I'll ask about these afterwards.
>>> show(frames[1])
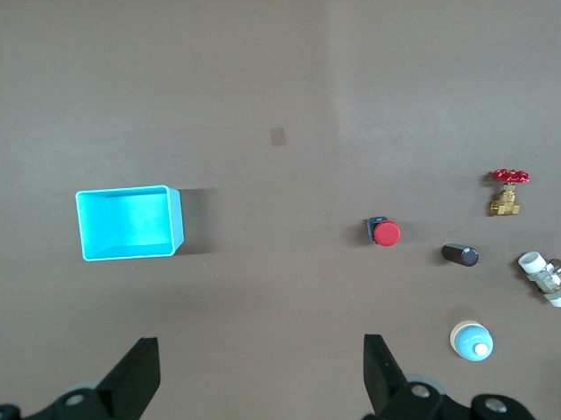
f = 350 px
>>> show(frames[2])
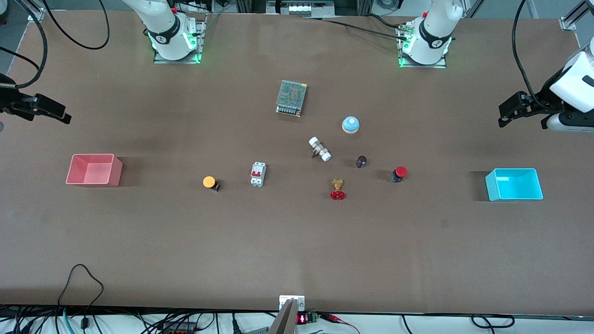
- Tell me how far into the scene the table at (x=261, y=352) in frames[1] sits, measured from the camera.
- About 60.8 cm
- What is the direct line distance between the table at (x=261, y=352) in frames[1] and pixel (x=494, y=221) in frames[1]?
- About 45.9 cm
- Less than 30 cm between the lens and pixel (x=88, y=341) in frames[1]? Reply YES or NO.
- NO
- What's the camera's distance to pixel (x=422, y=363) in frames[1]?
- About 59.9 cm
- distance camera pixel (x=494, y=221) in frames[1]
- About 57.4 cm
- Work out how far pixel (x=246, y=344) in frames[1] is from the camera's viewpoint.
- About 60.8 cm
